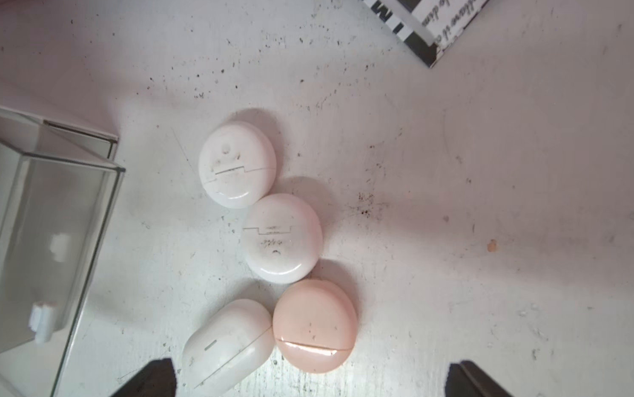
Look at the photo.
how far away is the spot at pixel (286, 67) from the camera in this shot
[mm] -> Roughly 185 mm from the viewpoint.
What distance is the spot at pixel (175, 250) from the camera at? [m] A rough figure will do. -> It's about 0.20 m away.
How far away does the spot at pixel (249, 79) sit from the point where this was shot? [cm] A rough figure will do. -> Somewhere near 19 cm.
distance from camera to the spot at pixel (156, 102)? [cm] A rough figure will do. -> It's 21 cm away.
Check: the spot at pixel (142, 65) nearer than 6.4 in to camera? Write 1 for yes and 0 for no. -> 0
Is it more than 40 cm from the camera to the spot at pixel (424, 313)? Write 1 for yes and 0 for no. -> 0
